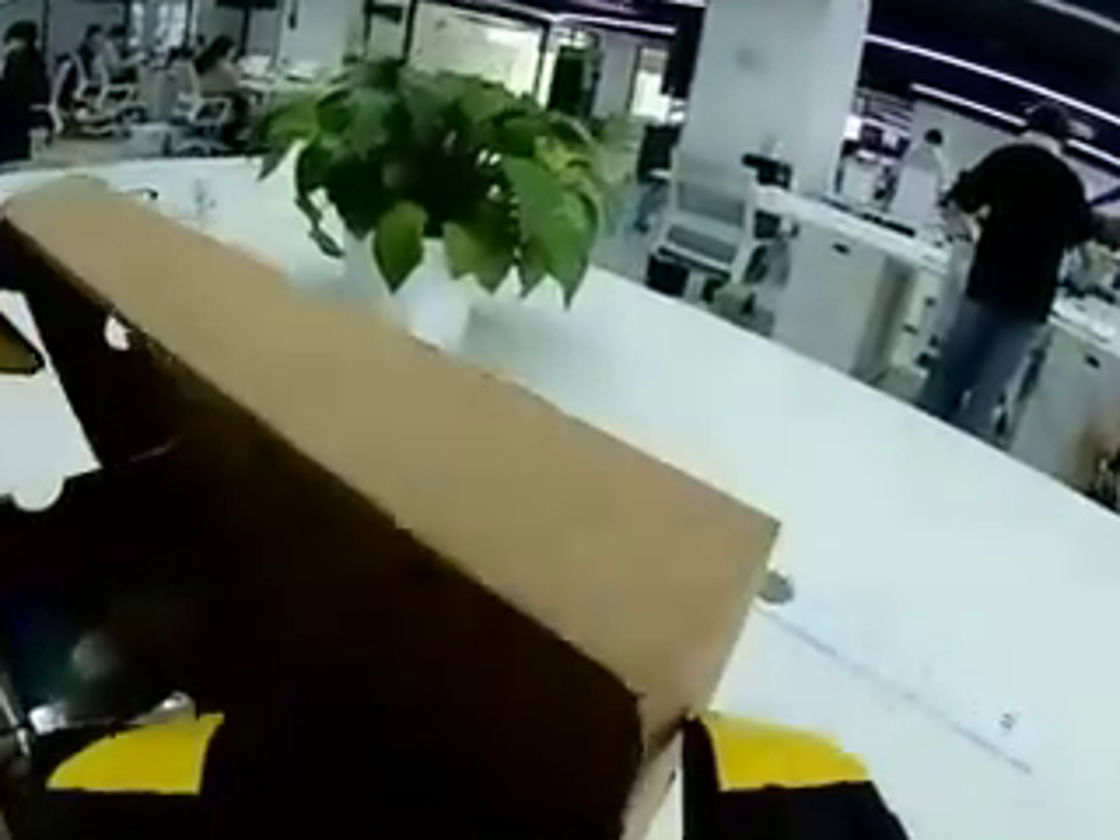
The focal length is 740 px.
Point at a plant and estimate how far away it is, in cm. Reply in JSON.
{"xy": [425, 155], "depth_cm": 64.0}
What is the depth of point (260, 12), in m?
6.054
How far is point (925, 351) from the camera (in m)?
2.545
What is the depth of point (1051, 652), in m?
0.428
